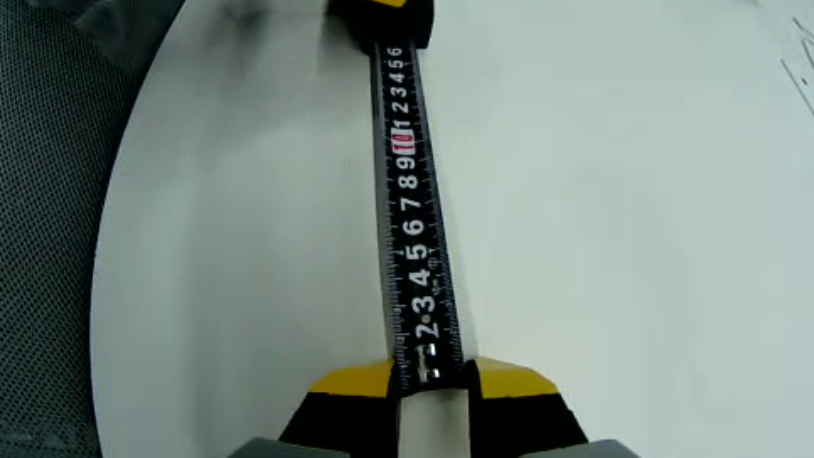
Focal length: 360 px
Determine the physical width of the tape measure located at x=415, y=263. 2.4 centimeters
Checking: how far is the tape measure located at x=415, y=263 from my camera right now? 13.1 centimeters
